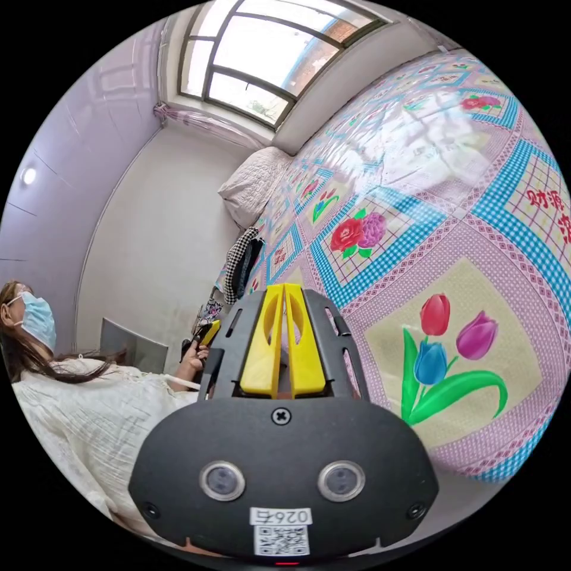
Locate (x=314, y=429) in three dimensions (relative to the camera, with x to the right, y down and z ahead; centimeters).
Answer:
(0.9, 4.3, 4.1)

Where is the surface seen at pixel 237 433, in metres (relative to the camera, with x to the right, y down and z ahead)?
(-0.015, 0.044, 0.039)

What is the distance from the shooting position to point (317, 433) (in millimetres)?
40

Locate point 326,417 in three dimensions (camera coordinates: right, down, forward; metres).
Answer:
(0.013, 0.040, 0.044)

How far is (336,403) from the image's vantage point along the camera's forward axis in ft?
0.16

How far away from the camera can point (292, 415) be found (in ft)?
0.15

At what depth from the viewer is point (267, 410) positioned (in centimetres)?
4.6

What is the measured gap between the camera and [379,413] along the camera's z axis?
4.3cm

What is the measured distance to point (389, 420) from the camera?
0.04 meters

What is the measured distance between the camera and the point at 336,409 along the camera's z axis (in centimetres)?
4.6

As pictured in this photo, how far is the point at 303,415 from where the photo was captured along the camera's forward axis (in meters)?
0.04

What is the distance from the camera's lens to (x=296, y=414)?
0.04m
